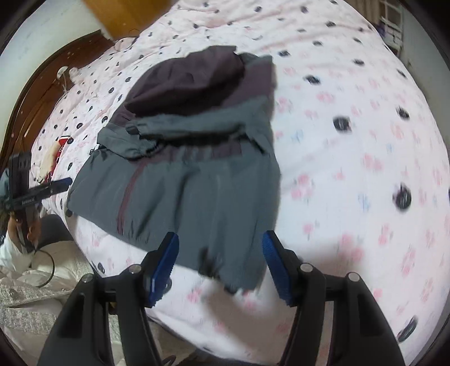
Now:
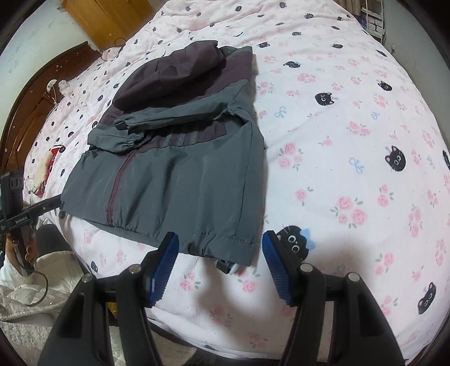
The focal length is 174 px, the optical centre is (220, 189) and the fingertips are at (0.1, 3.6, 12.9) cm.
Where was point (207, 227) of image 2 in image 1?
[218, 253]
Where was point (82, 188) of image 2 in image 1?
[91, 190]
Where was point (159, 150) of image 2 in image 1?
[172, 164]
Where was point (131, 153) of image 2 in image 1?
[142, 161]
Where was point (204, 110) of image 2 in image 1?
[220, 127]
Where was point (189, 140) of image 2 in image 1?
[203, 155]
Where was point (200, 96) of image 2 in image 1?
[216, 108]
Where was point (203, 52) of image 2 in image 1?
[222, 61]
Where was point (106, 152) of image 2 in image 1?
[116, 155]
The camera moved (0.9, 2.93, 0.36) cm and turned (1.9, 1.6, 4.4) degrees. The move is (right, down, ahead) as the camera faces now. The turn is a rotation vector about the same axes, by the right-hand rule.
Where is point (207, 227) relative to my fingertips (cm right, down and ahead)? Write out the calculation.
In image 1: (218, 253)
Lens distortion: too large to triangulate
Estimated depth ~ 13.1 cm
Right of the camera = (x - centre x) * depth / focal length = (207 - 220) * 13.1 / 174 = -1.0 cm
Down from the camera = (y - centre y) * depth / focal length = (227 - 189) * 13.1 / 174 = 2.9 cm
Offset = (right, down, depth) - fingertips = (-1.0, 2.9, 13.1) - (0.1, 3.6, 12.9) = (-1.1, -0.7, 0.2) cm
Is that point where the fingertips would close? yes
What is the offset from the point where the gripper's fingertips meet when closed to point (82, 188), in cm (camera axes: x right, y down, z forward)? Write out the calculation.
In image 1: (91, 190)
Lens distortion: too large to triangulate
Estimated depth ~ 22.6 cm
Right of the camera ~ -23.3 cm
Down from the camera ~ -0.2 cm
Offset = (right, down, depth) - fingertips = (-23.3, -0.2, 22.6) - (0.1, 3.6, 12.9) = (-23.4, -3.8, 9.7) cm
Is that point where the fingertips would close? no
